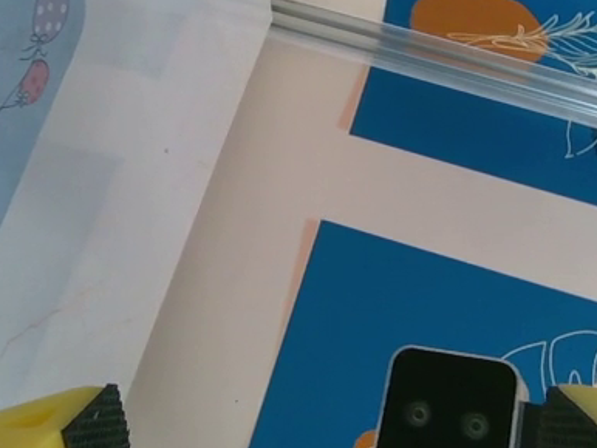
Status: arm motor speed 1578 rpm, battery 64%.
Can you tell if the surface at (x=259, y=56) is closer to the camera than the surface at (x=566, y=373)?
No
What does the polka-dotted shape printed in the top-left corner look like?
It looks like a balloon tied with a bow.
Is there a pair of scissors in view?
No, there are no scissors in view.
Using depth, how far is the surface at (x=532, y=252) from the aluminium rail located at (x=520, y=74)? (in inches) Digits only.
8.5
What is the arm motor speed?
The arm motor speed is 1578 rpm.
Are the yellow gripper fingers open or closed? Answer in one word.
Open
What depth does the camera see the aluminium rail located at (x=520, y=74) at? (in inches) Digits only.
28.3
